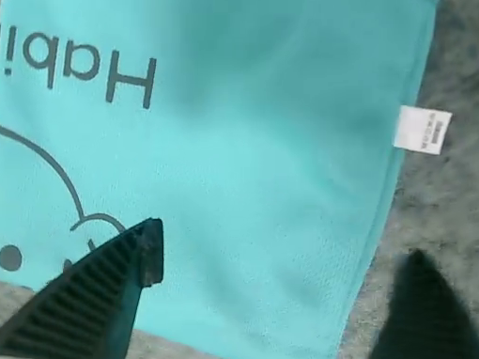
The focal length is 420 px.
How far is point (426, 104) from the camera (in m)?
0.157
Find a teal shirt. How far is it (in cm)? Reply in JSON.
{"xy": [239, 126], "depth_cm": 16.5}
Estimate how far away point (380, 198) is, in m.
0.167
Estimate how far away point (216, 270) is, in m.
0.184
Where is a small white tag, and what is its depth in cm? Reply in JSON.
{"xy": [422, 128], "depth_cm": 15.9}
